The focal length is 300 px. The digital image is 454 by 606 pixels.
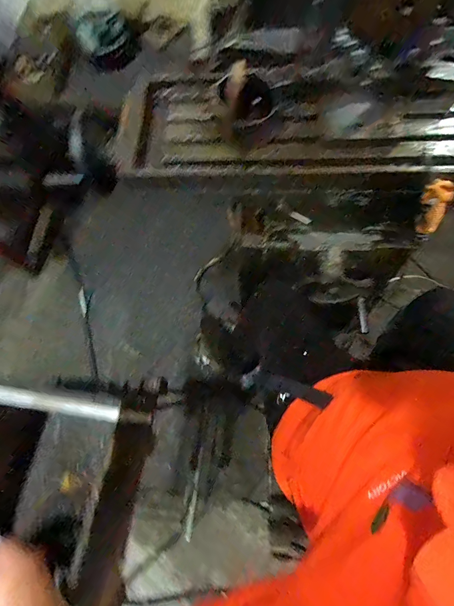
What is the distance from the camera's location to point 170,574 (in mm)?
1009

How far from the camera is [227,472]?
116.3 cm

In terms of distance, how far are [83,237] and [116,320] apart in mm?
395

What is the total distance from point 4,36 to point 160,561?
7.615 ft

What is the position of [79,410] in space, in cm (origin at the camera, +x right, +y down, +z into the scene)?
(-20.4, 15.0, 41.1)

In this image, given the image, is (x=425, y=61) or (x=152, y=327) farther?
(x=152, y=327)

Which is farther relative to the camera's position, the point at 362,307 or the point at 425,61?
the point at 362,307

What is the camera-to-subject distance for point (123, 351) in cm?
136.2

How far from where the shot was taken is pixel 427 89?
0.53 m

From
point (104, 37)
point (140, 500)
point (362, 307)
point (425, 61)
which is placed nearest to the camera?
point (425, 61)

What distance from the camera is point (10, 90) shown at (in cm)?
122.6

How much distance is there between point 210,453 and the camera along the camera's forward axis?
3.890ft

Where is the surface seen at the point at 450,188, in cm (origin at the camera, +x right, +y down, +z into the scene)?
(36.3, -18.2, 50.0)

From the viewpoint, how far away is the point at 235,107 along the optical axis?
0.53m

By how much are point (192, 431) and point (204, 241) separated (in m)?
0.82

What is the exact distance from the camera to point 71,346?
1.49 m

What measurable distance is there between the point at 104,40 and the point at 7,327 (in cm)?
125.0

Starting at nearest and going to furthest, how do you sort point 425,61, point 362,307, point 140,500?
point 425,61 → point 362,307 → point 140,500

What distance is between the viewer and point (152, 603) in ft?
3.19

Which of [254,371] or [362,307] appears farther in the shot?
[254,371]

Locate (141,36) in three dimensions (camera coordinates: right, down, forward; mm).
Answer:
(-347, -1065, 1304)

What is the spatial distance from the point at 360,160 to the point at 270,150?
0.495 feet

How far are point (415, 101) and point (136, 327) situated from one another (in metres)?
1.23
